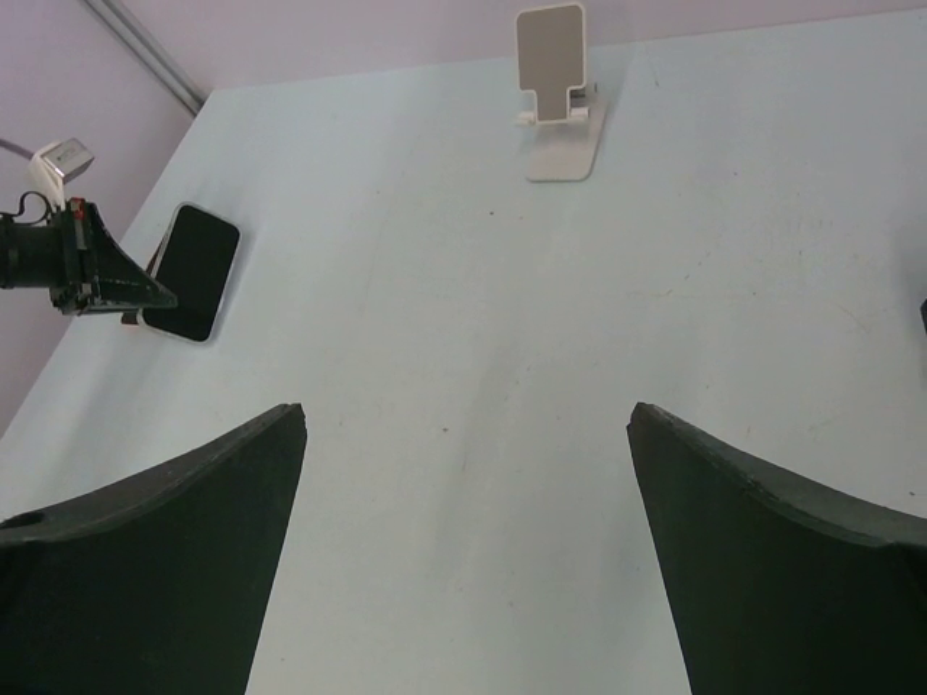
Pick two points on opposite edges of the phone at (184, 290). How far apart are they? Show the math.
Actual size: about 14.4 cm
Opposite edges: (171, 334), (208, 213)
Apparent size = sqrt((208 - 171)^2 + (334 - 213)^2) = 127 px
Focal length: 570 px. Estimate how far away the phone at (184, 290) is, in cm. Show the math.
Distance from the camera = focal length * actual size / apparent size = 570 * 14.4 / 127 = 64.6 cm
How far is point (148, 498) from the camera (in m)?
0.085
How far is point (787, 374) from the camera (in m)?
0.394
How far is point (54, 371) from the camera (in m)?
0.702
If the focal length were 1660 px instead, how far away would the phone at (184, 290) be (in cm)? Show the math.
Distance from the camera = focal length * actual size / apparent size = 1660 * 14.4 / 127 = 188.2 cm
